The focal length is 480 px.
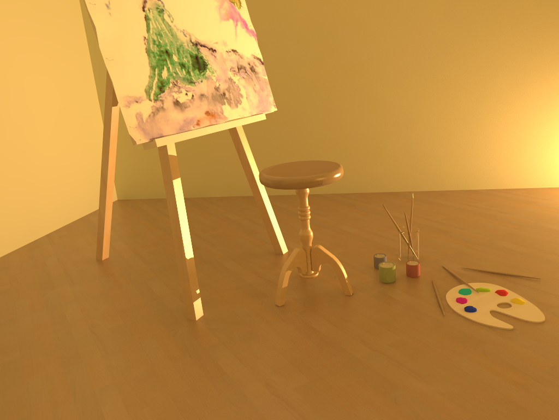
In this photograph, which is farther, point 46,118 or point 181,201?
point 46,118

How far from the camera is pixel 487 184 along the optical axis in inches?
135

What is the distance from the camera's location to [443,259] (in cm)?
233

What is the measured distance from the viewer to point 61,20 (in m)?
3.56

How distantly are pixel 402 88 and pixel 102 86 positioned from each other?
2.36m

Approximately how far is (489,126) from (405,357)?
225 cm

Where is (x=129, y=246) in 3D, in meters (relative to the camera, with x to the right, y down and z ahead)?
(-0.92, 0.22, 2.96)

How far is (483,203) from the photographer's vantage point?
313cm

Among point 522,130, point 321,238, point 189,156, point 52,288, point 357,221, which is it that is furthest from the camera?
point 189,156

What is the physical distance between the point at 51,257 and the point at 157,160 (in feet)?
4.42

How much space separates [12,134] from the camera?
310 centimetres

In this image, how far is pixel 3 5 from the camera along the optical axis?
9.99ft

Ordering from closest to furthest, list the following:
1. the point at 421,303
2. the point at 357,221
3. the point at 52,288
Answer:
the point at 421,303, the point at 52,288, the point at 357,221

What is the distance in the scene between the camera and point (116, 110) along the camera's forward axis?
241 cm

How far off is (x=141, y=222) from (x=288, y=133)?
49.7 inches

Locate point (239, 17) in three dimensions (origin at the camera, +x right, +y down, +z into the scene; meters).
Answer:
(-0.20, -0.97, 2.43)

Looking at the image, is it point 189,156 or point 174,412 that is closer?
point 174,412

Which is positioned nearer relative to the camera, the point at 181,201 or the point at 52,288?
the point at 181,201

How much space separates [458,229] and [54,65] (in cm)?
296

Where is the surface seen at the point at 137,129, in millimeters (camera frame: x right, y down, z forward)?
(-514, -291, 1751)

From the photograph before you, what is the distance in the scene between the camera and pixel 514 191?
10.9 ft

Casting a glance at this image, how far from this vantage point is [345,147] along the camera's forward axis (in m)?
3.59

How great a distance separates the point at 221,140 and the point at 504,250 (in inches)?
88.5
